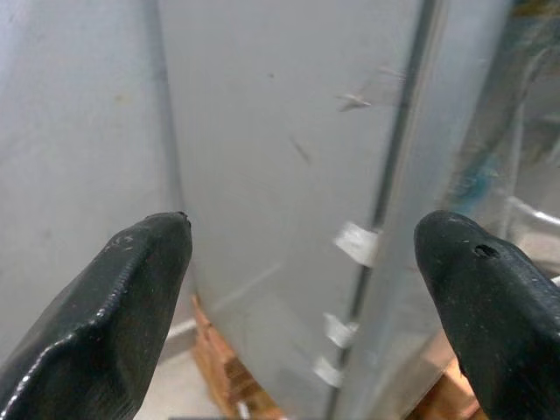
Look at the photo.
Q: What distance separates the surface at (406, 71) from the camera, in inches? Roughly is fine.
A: about 9 in
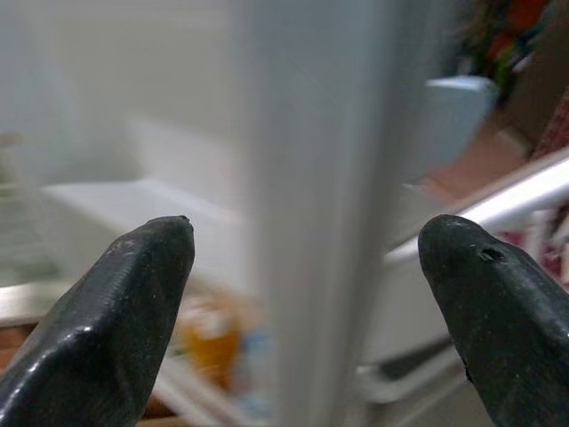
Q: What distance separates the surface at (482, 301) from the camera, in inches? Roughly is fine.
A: about 3 in
